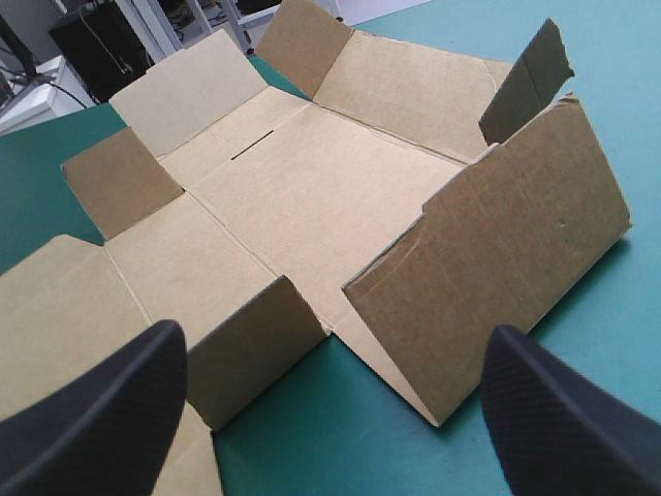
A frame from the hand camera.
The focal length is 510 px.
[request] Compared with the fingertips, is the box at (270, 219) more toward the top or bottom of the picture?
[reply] top
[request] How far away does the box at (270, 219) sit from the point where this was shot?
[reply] approximately 46.5 cm
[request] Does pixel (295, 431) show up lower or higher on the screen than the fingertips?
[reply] lower
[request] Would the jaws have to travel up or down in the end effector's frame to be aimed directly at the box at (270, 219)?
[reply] down
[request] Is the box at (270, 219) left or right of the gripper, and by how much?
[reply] 5.6 cm left
